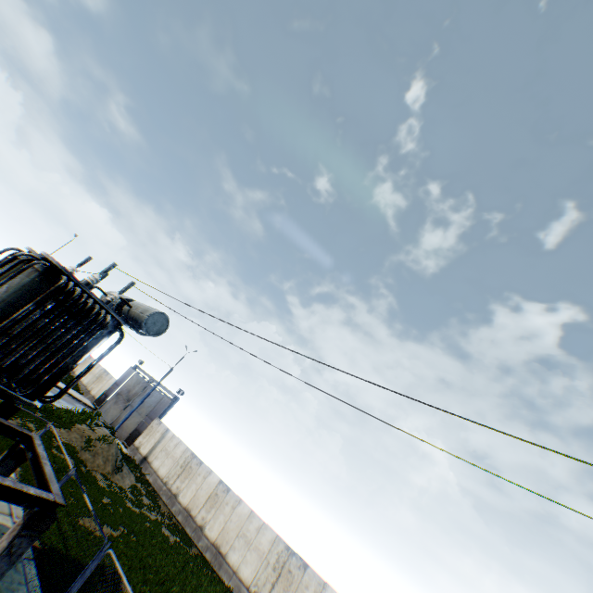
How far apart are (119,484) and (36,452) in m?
18.0

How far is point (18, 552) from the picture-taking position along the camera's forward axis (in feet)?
15.0

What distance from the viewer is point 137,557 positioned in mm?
13539

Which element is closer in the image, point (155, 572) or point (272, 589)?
point (155, 572)

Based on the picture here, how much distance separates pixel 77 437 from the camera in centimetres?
1891

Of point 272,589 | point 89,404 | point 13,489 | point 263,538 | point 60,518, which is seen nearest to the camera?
point 13,489

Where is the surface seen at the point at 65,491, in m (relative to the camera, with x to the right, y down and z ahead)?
(-10.64, 8.97, 13.64)

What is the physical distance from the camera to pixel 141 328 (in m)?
8.95

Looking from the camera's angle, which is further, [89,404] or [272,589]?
[89,404]

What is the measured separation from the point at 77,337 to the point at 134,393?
3085 cm

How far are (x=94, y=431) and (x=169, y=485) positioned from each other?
7275 mm

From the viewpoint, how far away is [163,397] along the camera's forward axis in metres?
31.1

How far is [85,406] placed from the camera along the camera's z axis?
32.7 metres

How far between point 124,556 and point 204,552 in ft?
28.2

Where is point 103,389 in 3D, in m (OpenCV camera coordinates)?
(-23.56, 11.36, 36.16)

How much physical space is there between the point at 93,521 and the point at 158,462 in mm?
12582

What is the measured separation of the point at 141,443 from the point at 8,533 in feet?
88.8

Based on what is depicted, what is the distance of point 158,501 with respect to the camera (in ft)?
73.4

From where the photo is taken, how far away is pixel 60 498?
16.3 ft

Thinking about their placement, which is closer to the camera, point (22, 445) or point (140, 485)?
point (22, 445)

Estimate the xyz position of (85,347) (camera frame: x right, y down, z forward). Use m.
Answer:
(-5.73, 1.40, 8.06)

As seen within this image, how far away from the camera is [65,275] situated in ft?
24.5

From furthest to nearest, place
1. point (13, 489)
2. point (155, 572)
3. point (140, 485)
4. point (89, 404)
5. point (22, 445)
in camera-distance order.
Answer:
point (89, 404) → point (140, 485) → point (155, 572) → point (22, 445) → point (13, 489)
